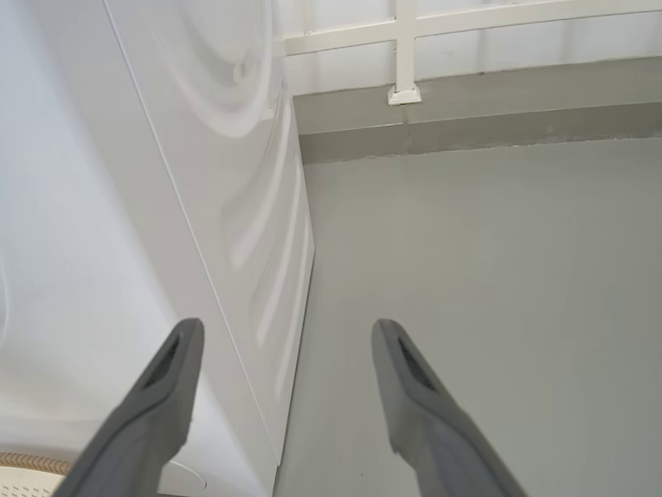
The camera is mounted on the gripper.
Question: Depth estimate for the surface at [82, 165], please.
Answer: approximately 6.9 in

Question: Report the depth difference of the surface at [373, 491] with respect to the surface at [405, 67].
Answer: approximately -25.6 in

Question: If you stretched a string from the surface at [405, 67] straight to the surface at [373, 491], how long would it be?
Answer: approximately 37.8 in

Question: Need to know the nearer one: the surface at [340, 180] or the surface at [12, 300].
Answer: the surface at [12, 300]

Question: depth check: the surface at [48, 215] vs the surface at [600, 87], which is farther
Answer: the surface at [600, 87]

